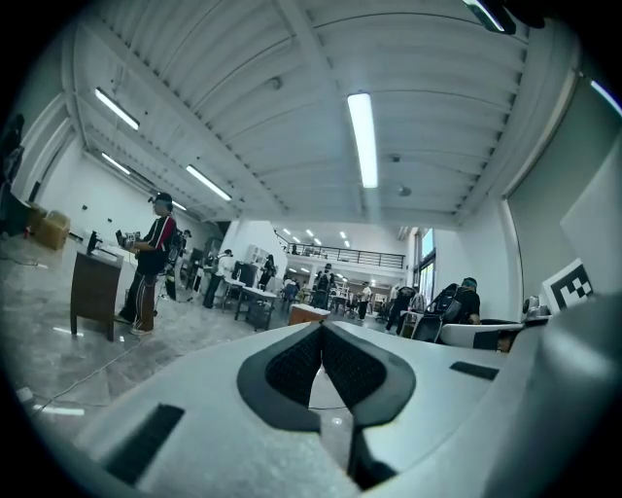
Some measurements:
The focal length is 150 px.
- Where along the depth axis is the point at <439, 218>, counting from the camera? In m, please.
- About 2.25 m
- Is distance camera to the point at <312, 316> smaller than 1 m?
- No
- From where this photo was taken, how far away is the point at <261, 164>? In m, please.
- About 2.22 m
- Not the pixel distance, the real one: how far is the point at <312, 316> from the point at <330, 127>? In m, please.
- About 2.73 m
- What distance separates the point at <337, 141> from the camera? In m, please.
- About 1.56 m
